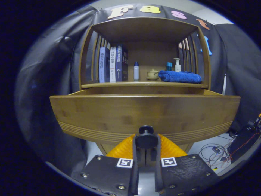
Determine the distance from the spot at pixel x=135, y=70 to the saucer near x=153, y=74. approximately 106mm
closest to cam between the blue-topped container near x=169, y=66 and the drawer near x=145, y=114? the drawer
how far is the drawer near x=145, y=114 from the folded blue towel near x=180, y=76 in real life approximately 269mm
How distant is the blue-topped container near x=169, y=66 from the spot at pixel x=163, y=54? approximately 156mm
How far from the spot at pixel x=198, y=100 is the spot at pixel x=193, y=151? approximately 935mm
